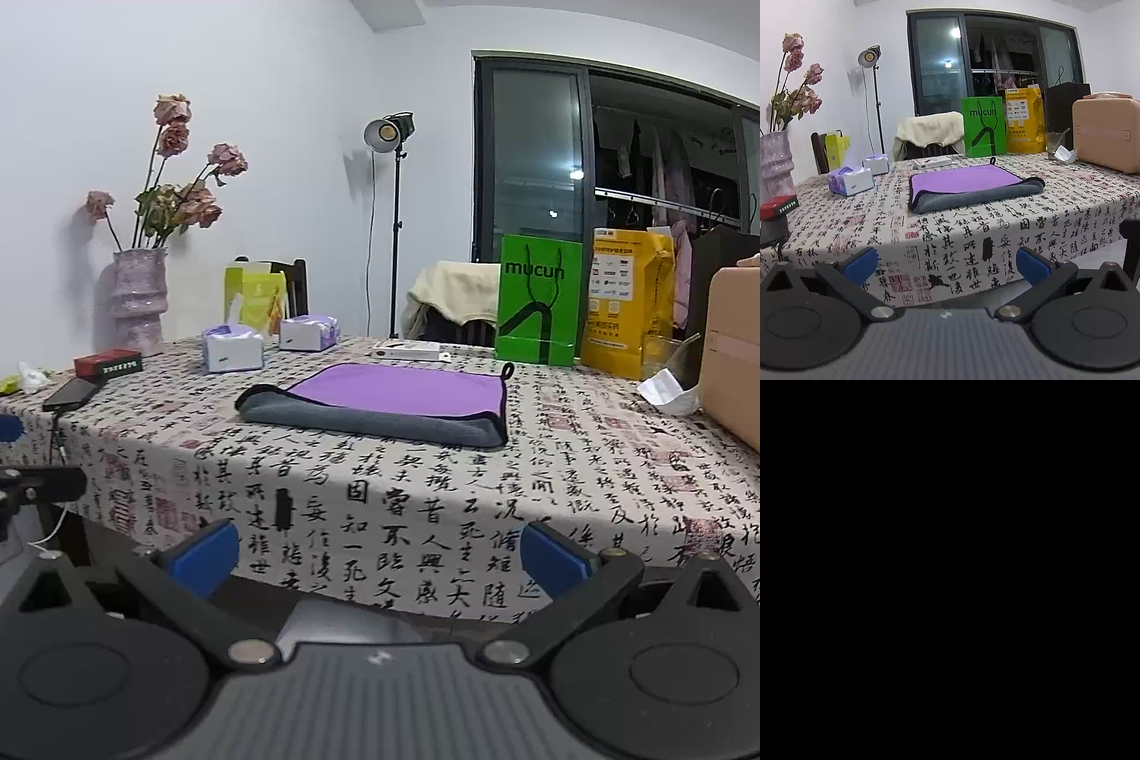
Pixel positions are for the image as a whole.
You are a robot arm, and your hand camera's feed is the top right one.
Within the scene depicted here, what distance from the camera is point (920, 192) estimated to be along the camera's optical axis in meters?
0.420

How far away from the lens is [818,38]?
3.254 feet

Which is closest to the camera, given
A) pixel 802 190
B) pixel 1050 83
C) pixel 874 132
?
pixel 802 190

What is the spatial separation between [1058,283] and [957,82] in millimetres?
2591

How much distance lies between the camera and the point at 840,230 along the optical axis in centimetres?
36.0

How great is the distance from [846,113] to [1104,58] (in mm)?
3295

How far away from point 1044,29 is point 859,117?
2.644m

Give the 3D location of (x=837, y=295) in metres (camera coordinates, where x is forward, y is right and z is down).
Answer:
(0.066, -0.041, 0.039)

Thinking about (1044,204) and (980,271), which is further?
(1044,204)

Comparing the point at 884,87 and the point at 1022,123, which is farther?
the point at 884,87

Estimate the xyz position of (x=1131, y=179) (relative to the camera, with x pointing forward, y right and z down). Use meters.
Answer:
(0.471, 0.526, -0.034)

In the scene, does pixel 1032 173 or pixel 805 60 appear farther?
pixel 805 60

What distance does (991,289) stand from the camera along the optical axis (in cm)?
35.3

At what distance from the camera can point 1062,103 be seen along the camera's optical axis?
2.678 ft

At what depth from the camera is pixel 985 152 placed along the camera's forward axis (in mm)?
959

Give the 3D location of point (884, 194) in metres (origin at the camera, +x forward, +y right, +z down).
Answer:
(0.549, -0.171, 0.011)

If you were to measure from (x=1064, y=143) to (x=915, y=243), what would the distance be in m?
0.707

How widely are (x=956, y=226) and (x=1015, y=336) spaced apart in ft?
0.986

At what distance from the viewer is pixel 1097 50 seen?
207.5cm

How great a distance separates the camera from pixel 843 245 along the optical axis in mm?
309

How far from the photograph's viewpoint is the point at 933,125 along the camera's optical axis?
1.720m

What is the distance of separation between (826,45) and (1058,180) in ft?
5.490

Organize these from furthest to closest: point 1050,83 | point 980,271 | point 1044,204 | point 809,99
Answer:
point 1050,83 → point 809,99 → point 1044,204 → point 980,271
